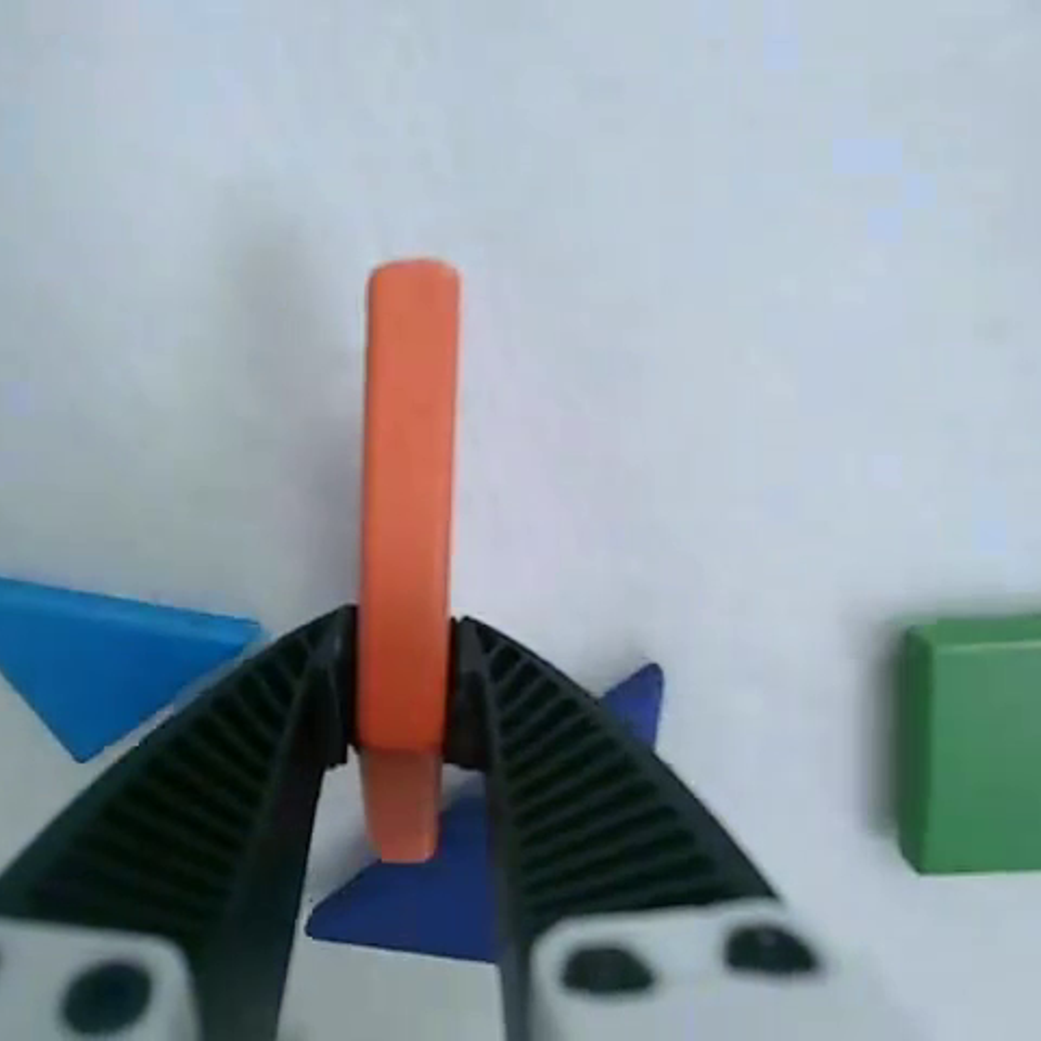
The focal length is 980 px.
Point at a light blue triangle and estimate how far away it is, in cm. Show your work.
Pixel: (92, 660)
Opposite edges: (73, 755), (101, 594)
Size in pixels = √((101 − 73)² + (755 − 594)²) = 163 px
Physical size ≈ 2.9 cm
Distance = focal length × physical size / size in pixels = 980 × 2.9 / 163 = 17.4 cm
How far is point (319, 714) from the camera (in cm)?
11.7
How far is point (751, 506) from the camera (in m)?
0.154
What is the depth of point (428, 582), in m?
0.117
